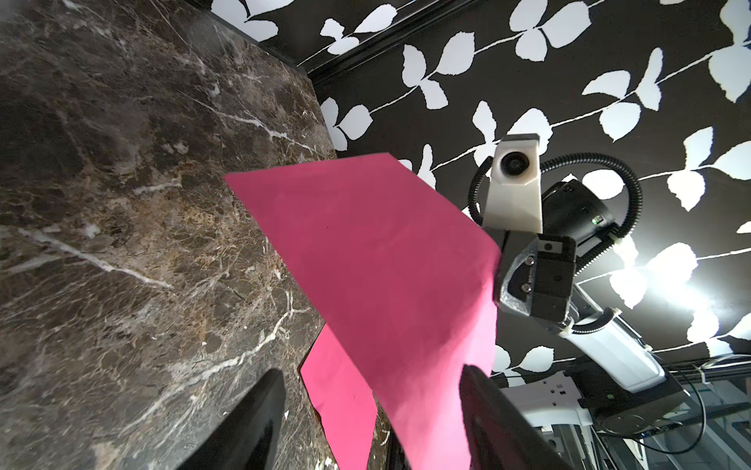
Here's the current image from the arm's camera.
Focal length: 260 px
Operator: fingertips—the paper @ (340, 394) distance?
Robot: 34.8 centimetres
